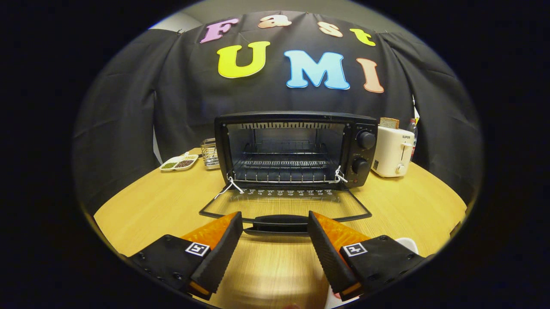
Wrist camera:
Input: How far does the white divided dish at 179,163 lie from the point of view of this shot?
Output: Around 47.9 centimeters.
Input: How far does the spot at 353,184 lie from the point of view of this shot?
Output: Around 29.2 centimeters.
Input: How far does the spot at 362,186 lie from the point of view of this shot?
Output: Around 31.9 centimeters.
Input: How far does the spot at 257,234 lie from the point of view of this shot?
Output: Around 16.6 centimeters.
Input: How far does the spot at 255,83 lie from the point of view of this shot?
Output: Around 64.1 centimeters.
